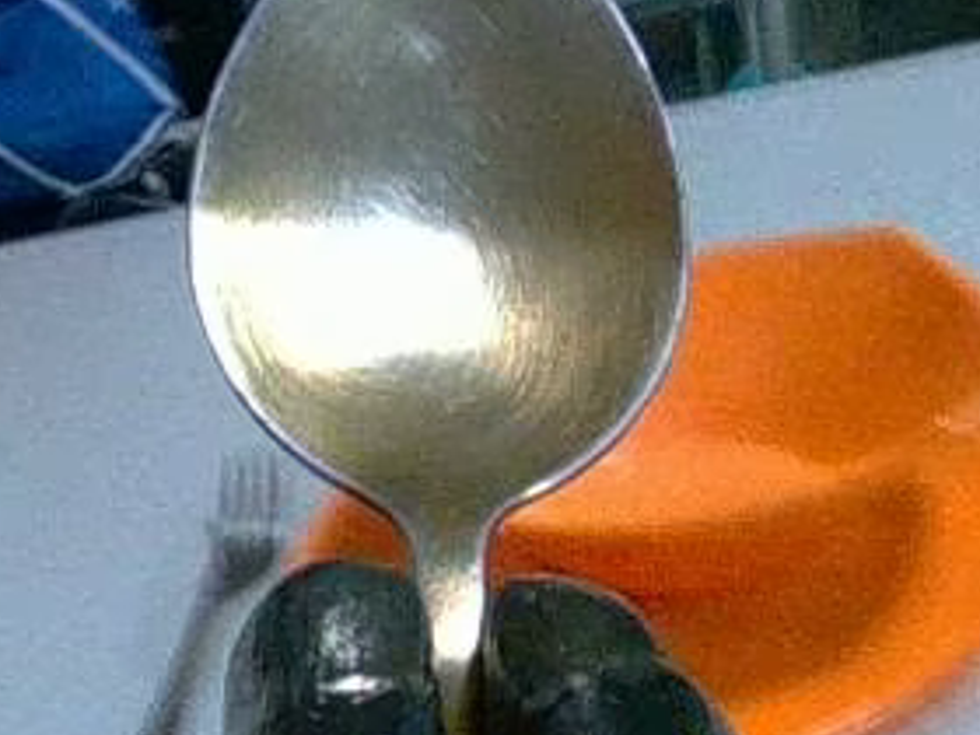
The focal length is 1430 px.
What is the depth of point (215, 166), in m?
0.12
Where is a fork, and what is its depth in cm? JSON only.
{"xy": [180, 659], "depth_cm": 42.2}
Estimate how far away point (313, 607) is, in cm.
8.6
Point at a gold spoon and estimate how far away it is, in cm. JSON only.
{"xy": [439, 260], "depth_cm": 12.1}
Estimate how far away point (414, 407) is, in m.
0.12
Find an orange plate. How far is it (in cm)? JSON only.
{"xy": [932, 607], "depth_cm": 33.4}
